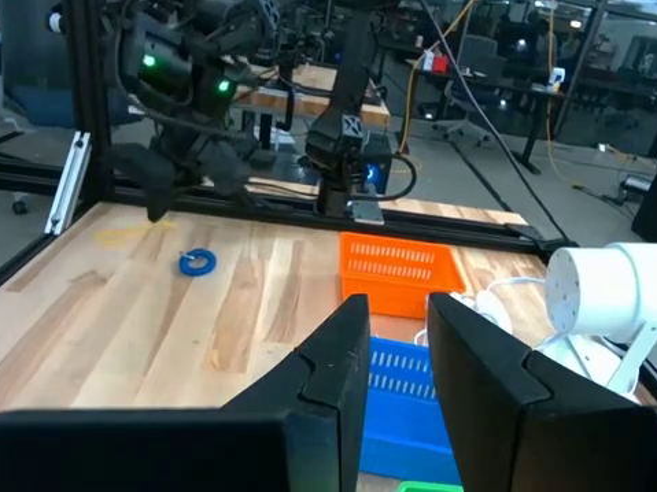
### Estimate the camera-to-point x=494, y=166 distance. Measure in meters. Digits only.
4.000

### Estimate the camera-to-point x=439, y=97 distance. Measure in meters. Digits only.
4.389

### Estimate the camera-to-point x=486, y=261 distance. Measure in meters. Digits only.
0.710

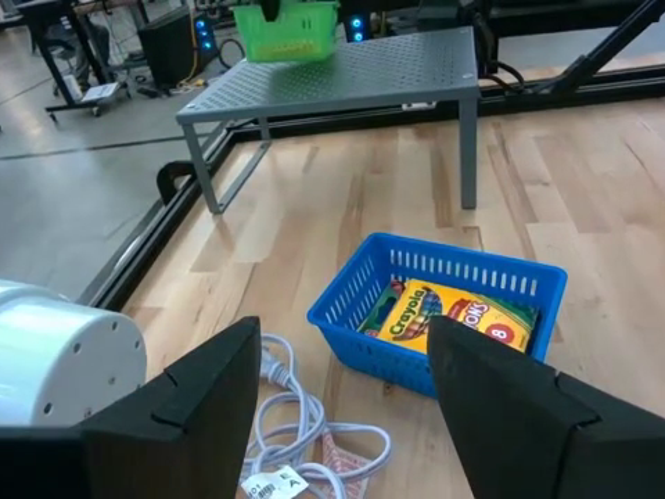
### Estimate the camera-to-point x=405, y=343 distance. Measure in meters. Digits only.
0.320

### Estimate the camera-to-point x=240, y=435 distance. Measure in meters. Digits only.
0.084

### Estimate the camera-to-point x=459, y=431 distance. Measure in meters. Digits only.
0.091

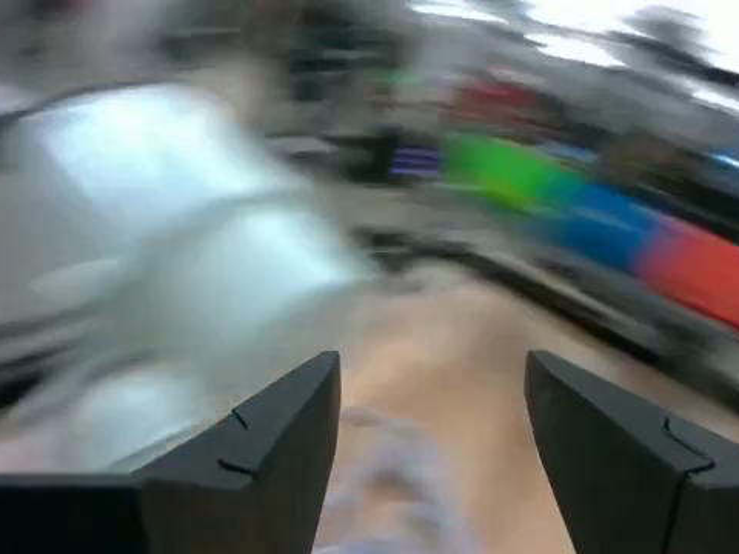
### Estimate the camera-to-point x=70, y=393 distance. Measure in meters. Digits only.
0.276

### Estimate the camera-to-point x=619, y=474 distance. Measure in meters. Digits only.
0.070

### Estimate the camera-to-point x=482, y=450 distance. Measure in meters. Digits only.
0.373

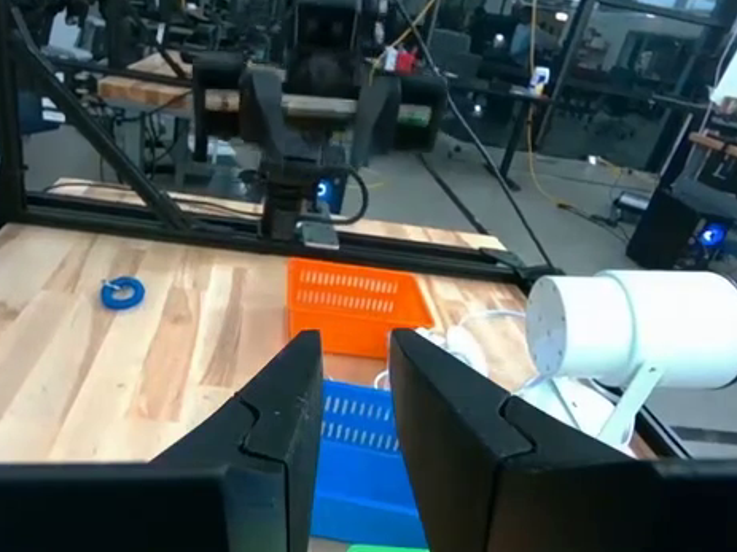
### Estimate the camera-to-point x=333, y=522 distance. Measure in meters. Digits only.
0.342

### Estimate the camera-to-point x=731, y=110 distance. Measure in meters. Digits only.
3.576

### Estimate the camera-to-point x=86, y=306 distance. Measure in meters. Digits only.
0.521

